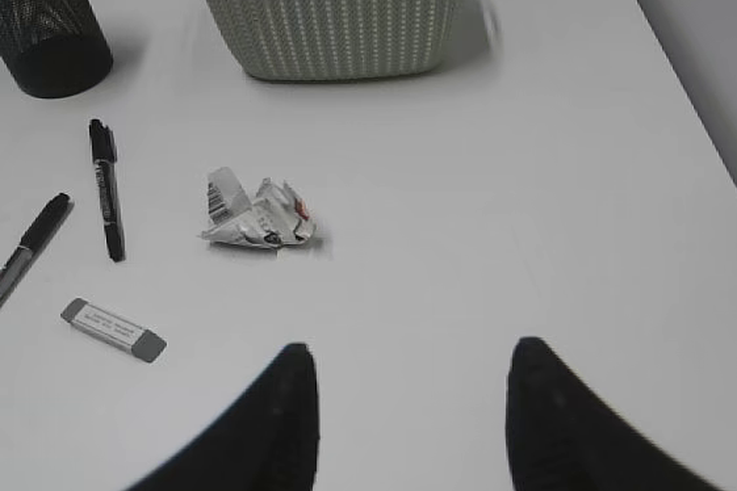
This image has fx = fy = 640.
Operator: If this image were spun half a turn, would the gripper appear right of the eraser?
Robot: No.
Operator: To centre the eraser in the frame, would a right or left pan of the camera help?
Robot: Left.
